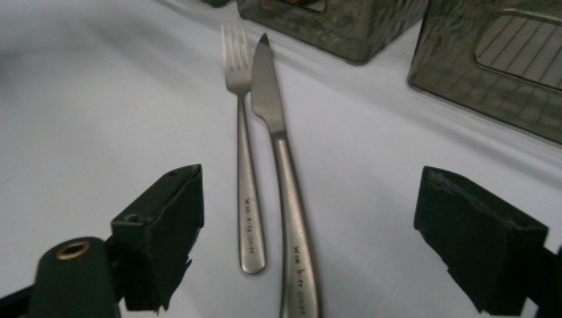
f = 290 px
- the spot at (336, 74) vs the spot at (267, 270) depth delta: 3.2 inches
- which nearer the steel fork at pixel (243, 142) vs the spot at (135, 265): the spot at (135, 265)
- deeper object, the spot at (422, 154) vs the spot at (51, 163): the spot at (51, 163)
- camera-to-spot at (431, 256) distance: 5.1 inches
- the spot at (269, 109) depth: 7.7 inches
- direct distance the spot at (267, 270)–the spot at (51, 163): 6.5 inches
